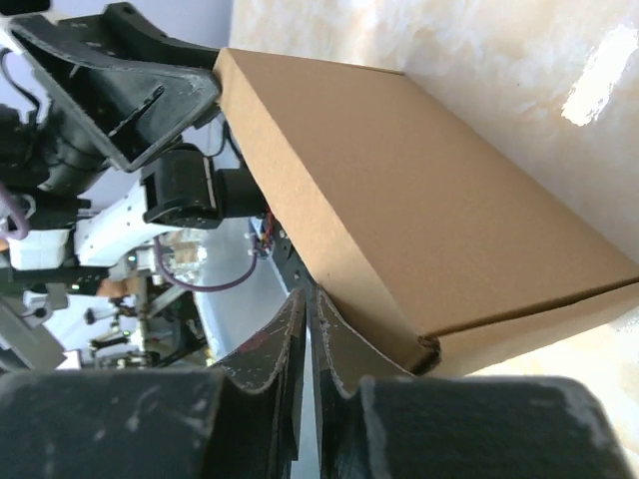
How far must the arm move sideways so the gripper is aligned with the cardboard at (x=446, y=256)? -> 4.7cm to the right
